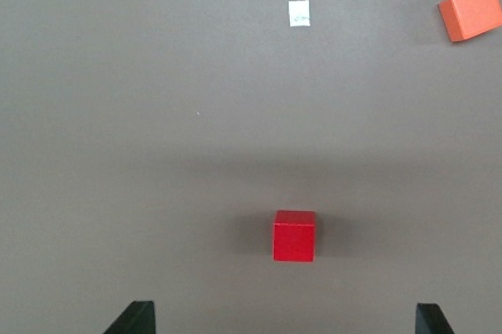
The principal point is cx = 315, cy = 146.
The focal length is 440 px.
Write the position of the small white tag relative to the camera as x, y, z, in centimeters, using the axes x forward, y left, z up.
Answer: 52.1, 2.1, 16.4
